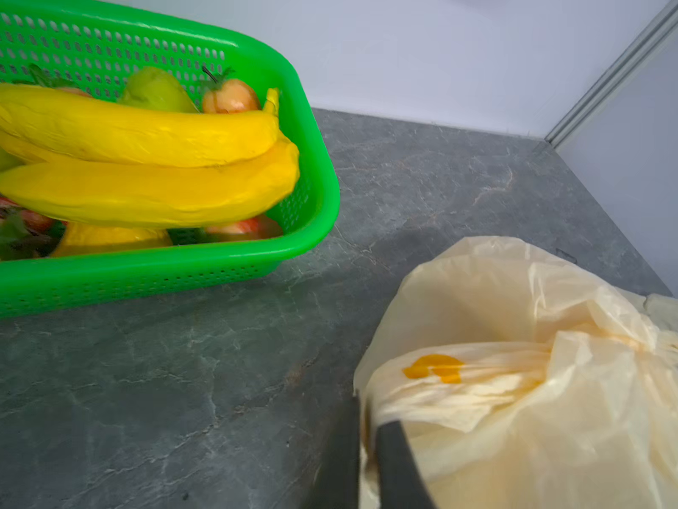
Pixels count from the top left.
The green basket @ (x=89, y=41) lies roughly 0.37 m from the fingertips.
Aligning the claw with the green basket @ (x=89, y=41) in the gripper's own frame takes 0.24 m left and 0.13 m up.
